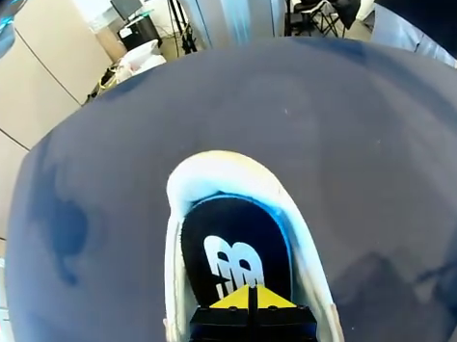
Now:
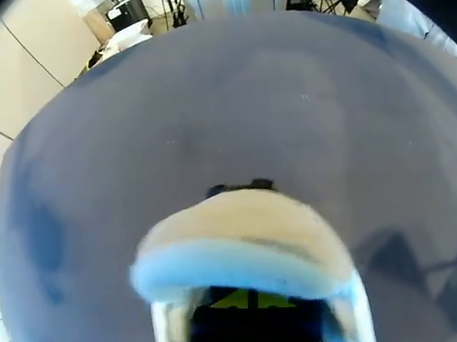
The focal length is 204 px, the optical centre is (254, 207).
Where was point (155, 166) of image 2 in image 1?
[165, 169]
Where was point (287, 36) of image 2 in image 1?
[274, 62]
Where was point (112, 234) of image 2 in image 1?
[127, 223]
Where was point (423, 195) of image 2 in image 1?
[389, 187]
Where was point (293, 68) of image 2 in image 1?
[276, 91]
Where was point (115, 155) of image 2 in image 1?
[132, 161]
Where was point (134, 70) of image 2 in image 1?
[147, 92]
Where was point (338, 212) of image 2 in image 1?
[307, 202]
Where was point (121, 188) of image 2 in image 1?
[137, 186]
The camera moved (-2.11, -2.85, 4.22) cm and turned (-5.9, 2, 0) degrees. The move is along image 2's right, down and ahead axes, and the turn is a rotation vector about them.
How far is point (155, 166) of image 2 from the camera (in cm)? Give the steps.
Same point in image 1: (165, 169)
Lens distortion: too large to triangulate
Estimated depth ≈ 16.8 cm
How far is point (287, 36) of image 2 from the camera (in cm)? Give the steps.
Same point in image 1: (274, 62)
Lens distortion: too large to triangulate
Estimated depth ≈ 19.6 cm
